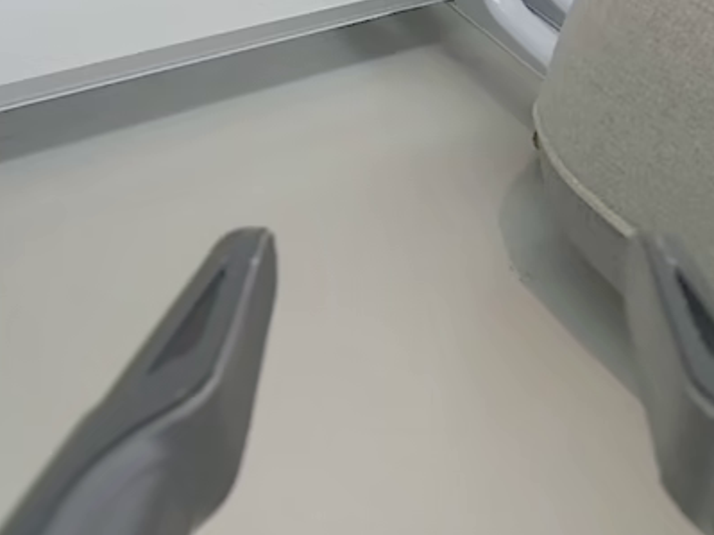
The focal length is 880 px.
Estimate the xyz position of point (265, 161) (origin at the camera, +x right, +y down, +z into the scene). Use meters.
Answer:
(-0.068, -0.082, 0.672)

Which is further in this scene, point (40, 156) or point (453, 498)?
point (40, 156)

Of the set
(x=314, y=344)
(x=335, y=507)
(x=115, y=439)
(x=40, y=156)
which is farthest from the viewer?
(x=40, y=156)

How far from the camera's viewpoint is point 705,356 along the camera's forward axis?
8.5 centimetres

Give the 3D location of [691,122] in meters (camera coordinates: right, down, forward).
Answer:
(0.176, -0.076, 0.441)

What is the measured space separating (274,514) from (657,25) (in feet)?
1.093

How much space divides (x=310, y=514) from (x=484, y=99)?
423 mm

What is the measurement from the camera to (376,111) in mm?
734

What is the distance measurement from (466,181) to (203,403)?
62.2 centimetres

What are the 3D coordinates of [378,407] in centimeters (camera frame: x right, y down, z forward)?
(1.5, 8.4, 54.1)

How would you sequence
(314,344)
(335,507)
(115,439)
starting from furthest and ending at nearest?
(314,344)
(335,507)
(115,439)

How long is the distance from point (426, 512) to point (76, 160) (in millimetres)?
357

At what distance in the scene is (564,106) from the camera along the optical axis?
1.720ft

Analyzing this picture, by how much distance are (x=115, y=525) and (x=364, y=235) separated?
1.862 ft

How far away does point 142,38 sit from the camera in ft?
2.022

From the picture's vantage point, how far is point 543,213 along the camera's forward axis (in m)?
0.680

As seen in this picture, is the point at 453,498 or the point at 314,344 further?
the point at 314,344

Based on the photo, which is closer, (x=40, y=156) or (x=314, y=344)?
(x=314, y=344)

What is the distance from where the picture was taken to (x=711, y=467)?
81mm

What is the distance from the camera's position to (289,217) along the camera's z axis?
0.638m

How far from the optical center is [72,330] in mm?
550

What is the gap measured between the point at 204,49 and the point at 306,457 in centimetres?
31.8

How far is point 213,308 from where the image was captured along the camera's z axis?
9.4 cm
